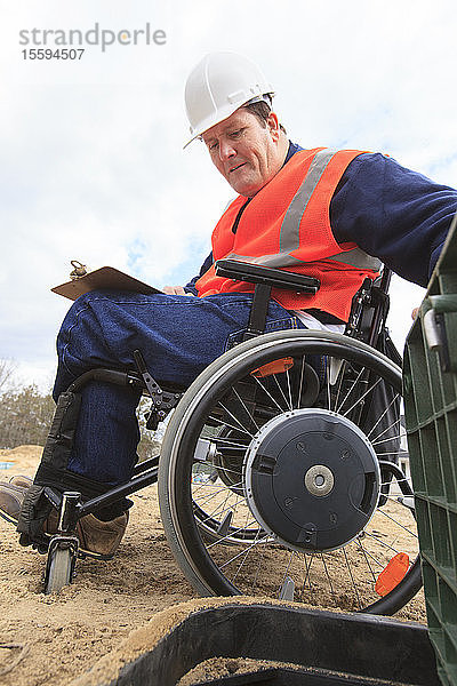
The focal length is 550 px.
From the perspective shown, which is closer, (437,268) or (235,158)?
(437,268)

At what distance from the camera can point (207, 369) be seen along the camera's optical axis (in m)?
1.51

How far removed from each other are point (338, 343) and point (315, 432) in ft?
0.88

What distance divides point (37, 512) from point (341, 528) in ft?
2.94

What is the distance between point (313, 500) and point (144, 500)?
2.76 metres

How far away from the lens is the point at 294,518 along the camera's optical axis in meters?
1.45

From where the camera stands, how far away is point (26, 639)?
1.07m

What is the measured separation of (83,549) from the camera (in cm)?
181

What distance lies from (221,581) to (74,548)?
0.45 m

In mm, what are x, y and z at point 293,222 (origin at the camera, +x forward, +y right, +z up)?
(1802, 212, 396)

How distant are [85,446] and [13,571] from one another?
1.59ft

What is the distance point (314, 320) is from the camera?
180 cm

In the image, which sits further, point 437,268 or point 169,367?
point 169,367

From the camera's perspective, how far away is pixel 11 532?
8.13 ft

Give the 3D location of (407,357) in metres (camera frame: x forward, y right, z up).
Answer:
(0.95, 0.31, -0.02)

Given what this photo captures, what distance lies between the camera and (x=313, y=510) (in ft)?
4.78

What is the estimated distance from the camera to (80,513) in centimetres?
160

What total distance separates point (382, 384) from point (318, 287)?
17.5 inches

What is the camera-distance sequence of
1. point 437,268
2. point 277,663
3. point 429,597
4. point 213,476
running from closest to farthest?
point 437,268
point 429,597
point 277,663
point 213,476

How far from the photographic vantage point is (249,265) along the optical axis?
168 cm

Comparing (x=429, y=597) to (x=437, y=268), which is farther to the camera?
(x=429, y=597)

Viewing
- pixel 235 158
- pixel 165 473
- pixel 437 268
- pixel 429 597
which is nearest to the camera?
pixel 437 268

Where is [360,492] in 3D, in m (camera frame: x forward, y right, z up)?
(1.50, 0.36, -0.41)
